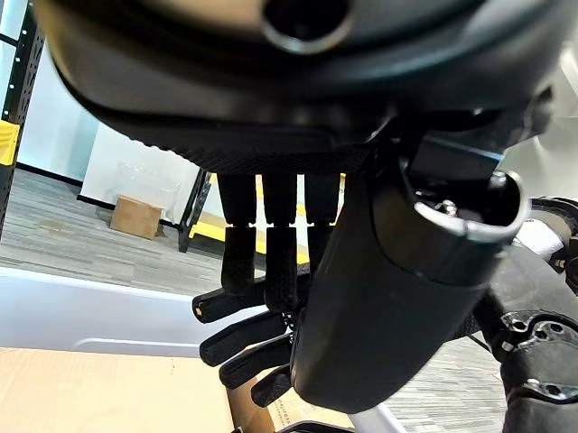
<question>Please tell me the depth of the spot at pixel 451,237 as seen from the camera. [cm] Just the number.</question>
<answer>6.0</answer>
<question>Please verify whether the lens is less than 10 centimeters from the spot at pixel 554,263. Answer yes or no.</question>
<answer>no</answer>
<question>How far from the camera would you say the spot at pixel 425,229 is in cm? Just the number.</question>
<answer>6.1</answer>
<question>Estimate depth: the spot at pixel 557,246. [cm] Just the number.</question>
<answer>24.0</answer>
